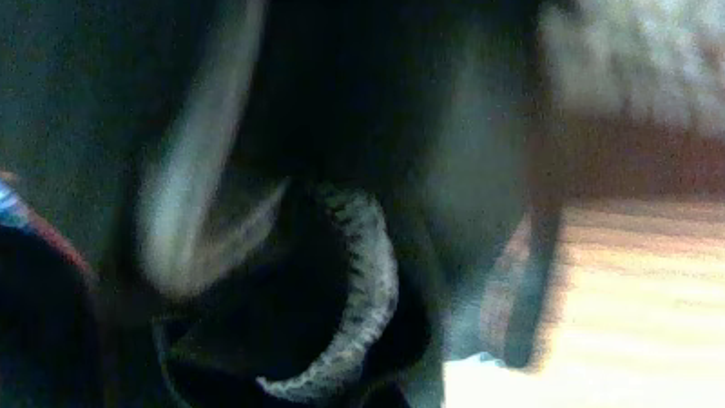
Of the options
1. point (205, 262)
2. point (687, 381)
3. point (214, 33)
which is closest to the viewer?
point (214, 33)

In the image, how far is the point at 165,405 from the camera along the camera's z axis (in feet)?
0.451

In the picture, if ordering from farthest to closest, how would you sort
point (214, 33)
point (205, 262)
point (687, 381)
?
point (687, 381) > point (205, 262) > point (214, 33)

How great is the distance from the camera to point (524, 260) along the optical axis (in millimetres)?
125

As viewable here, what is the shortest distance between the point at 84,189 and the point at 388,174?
0.061m

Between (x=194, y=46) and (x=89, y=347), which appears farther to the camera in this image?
(x=89, y=347)

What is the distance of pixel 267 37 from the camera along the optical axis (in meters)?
0.099

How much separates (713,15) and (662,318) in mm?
68

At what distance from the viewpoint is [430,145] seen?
0.109 metres

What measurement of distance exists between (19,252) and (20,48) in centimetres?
4.5

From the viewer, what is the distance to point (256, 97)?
0.104 metres

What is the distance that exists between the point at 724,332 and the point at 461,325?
0.063 m

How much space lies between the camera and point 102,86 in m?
0.105

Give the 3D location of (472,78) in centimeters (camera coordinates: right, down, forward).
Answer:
(1.9, -2.2, 10.4)

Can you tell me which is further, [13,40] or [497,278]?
[497,278]

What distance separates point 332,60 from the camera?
0.101 meters

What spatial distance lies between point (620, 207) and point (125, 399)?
0.118 metres

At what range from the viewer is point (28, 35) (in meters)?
0.101

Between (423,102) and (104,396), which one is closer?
(423,102)

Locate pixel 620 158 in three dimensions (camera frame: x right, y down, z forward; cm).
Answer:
(5.0, -0.9, 11.5)

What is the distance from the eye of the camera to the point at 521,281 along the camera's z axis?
128 mm

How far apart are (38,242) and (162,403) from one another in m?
0.047

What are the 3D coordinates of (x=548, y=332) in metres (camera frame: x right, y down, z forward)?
(0.042, 0.029, 0.137)
